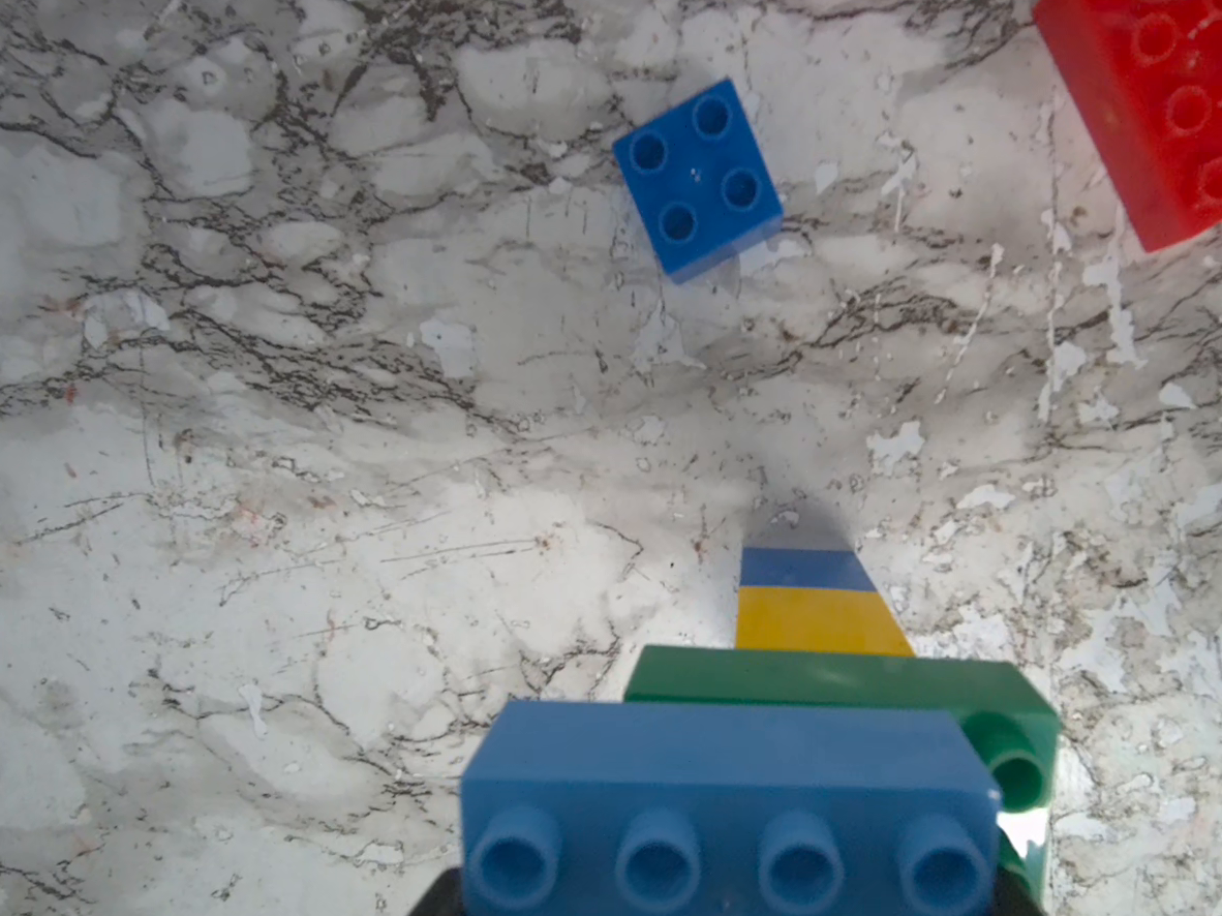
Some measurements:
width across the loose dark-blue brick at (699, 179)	3 centimetres
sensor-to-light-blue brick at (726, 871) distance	8 centimetres
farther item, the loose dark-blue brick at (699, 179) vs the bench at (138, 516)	The bench
